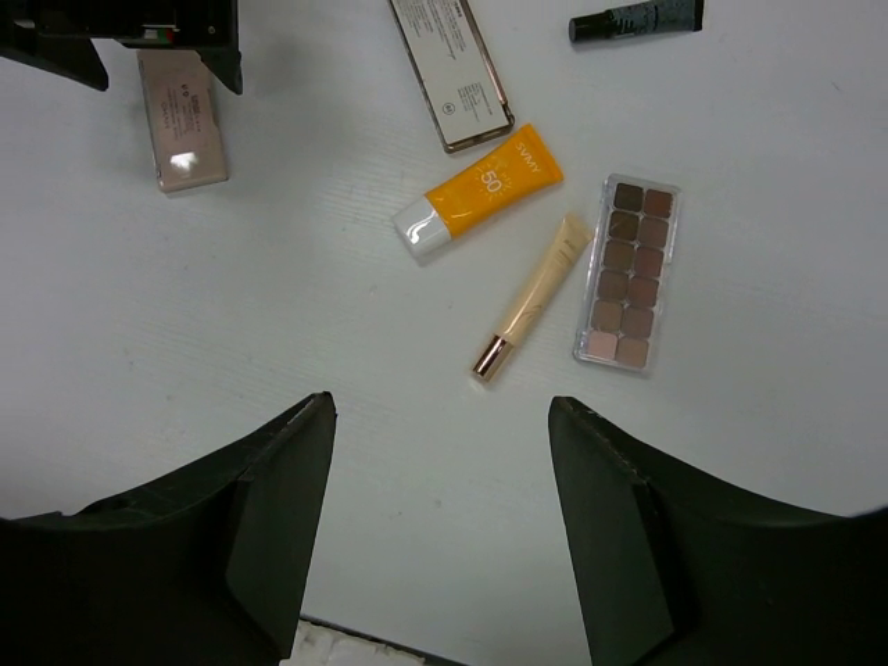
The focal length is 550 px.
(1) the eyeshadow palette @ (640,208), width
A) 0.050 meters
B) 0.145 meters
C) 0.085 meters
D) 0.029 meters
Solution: A
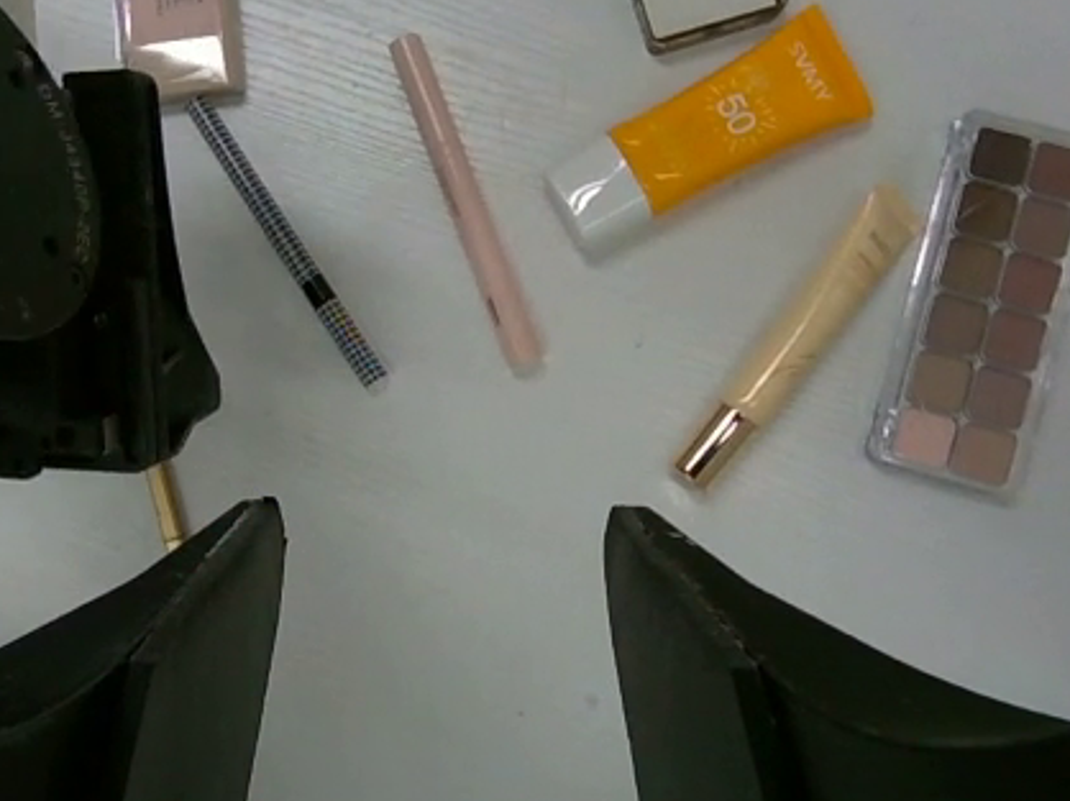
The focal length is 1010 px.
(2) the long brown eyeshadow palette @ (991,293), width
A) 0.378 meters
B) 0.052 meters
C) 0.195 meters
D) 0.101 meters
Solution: B
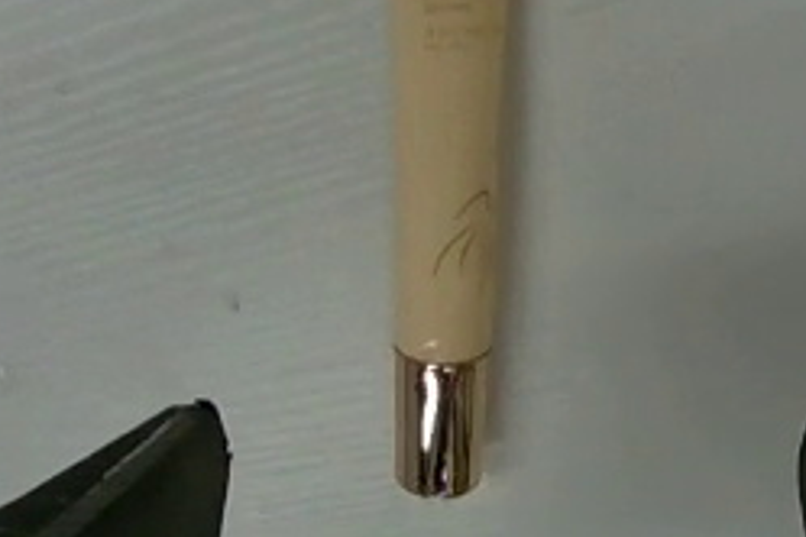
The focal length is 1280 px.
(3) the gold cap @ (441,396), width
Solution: 0.016 meters.
